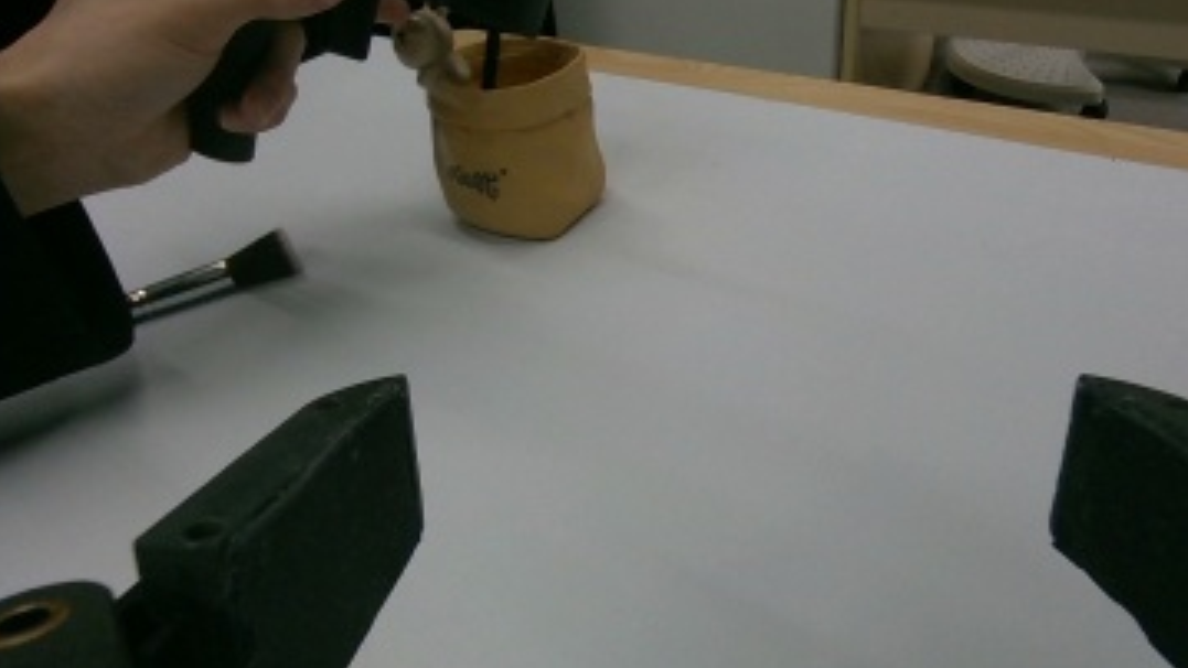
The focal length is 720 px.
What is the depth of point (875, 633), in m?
0.191
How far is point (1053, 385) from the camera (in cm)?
25.4
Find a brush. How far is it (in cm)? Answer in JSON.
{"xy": [259, 266], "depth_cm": 34.6}
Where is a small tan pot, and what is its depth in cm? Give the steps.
Location: (517, 157)
Edge pixels: (433, 153), (593, 127)
Size in pixels = sqrt((593 - 433)^2 + (153 - 127)^2) = 162 px
Actual size: about 7.8 cm
Depth = focal length * actual size / size in pixels = 720 * 7.8 / 162 = 34.7 cm
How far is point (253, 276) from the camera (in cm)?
34.6
